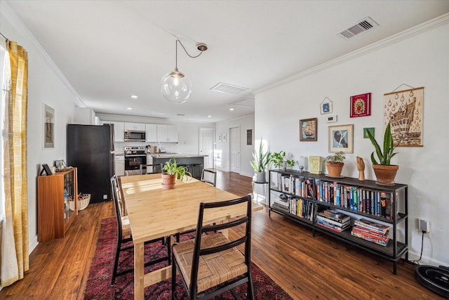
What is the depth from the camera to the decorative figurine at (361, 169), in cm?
221.3
